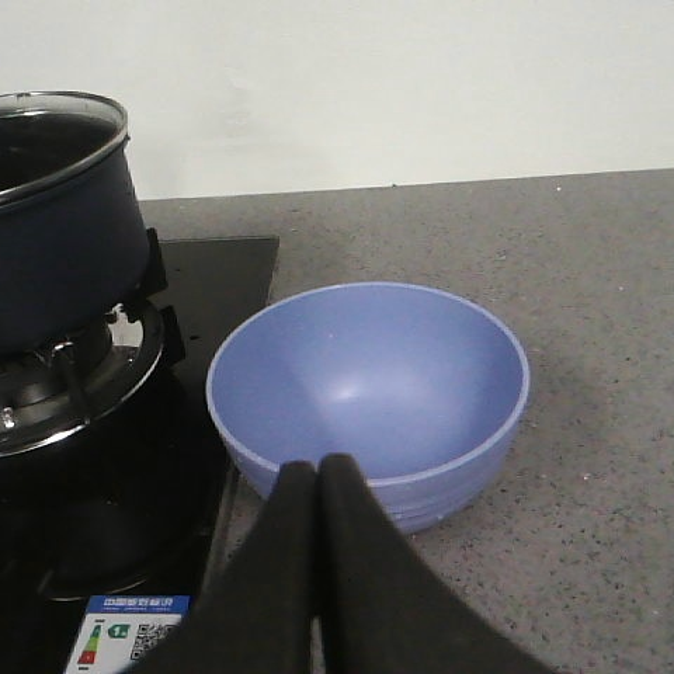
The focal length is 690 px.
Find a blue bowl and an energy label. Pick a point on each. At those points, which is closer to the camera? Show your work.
Blue bowl: at (369, 381), depth: about 40.6 cm
Energy label: at (132, 631), depth: about 30.1 cm
Comparison: 30.1 < 40.6
Closer: energy label
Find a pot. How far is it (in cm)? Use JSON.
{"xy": [4, 266], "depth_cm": 34.4}
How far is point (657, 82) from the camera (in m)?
0.603
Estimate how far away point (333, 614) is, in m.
0.083
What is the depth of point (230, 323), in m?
0.495
